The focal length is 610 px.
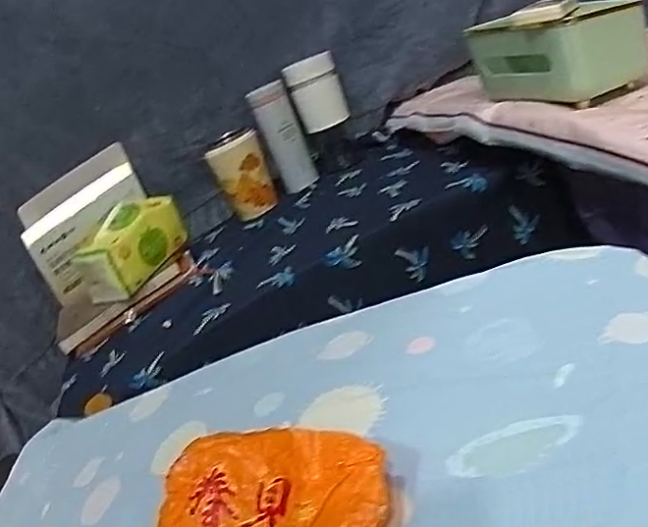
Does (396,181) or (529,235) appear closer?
(529,235)

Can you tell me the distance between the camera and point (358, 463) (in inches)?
11.59

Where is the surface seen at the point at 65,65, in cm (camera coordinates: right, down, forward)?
(-43.1, -33.6, 88.8)

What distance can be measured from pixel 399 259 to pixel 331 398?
1.196 feet

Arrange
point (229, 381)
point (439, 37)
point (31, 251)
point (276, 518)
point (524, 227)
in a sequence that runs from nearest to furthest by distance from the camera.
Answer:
point (276, 518)
point (229, 381)
point (524, 227)
point (31, 251)
point (439, 37)

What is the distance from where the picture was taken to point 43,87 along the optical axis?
2.918 ft

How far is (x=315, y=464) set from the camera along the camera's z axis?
1.037 ft

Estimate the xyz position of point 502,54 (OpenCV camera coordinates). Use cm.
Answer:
(19.4, -26.2, 69.2)

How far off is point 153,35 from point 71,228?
31.9cm

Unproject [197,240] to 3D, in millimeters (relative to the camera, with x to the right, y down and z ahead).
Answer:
(-218, -46, 1041)

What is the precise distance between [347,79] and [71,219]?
0.50m

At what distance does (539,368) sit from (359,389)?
0.395 feet

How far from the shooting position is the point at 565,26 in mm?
586

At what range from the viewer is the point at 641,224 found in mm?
700

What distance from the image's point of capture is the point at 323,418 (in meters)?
0.39

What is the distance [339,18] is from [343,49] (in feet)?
0.19

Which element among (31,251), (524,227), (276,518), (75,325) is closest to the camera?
(276,518)

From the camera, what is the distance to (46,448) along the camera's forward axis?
1.930ft

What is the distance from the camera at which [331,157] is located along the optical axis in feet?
3.48

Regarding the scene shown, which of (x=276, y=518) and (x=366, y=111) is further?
(x=366, y=111)

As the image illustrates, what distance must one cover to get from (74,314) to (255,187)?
1.118 feet

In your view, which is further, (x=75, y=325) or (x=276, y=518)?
(x=75, y=325)

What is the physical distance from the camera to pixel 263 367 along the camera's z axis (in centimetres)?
48.1
